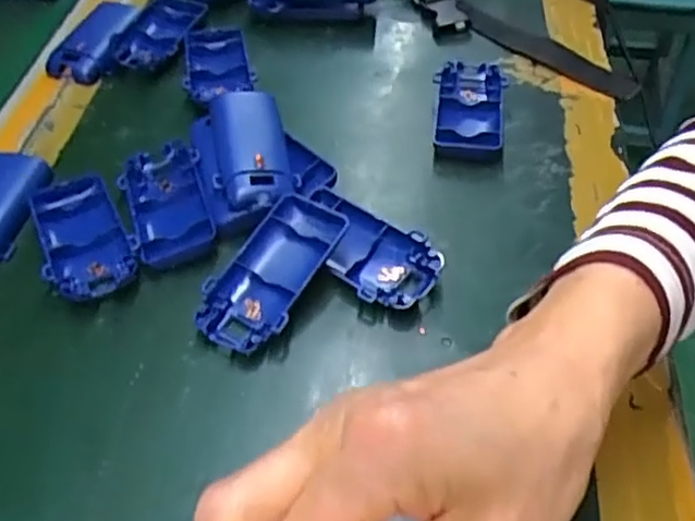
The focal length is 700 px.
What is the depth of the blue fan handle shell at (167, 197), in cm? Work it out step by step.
Opposite edges: (148, 153), (182, 264)
Actual size: about 7.0 cm
Size in the image = sqrt((182 - 148)^2 + (264 - 153)^2) = 116 px
Depth = focal length * actual size / size in the image = 700 * 7.0 / 116 = 42.2 cm
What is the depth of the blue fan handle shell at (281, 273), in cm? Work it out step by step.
Opposite edges: (312, 200), (219, 345)
Actual size: about 9.4 cm
Size in the image = sqrt((312 - 219)^2 + (345 - 200)^2) = 172 px
Depth = focal length * actual size / size in the image = 700 * 9.4 / 172 = 38.3 cm
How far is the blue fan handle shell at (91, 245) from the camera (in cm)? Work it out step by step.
Opposite edges: (68, 180), (97, 299)
Actual size: about 7.1 cm
Size in the image = sqrt((97 - 68)^2 + (299 - 180)^2) = 122 px
Depth = focal length * actual size / size in the image = 700 * 7.1 / 122 = 40.7 cm
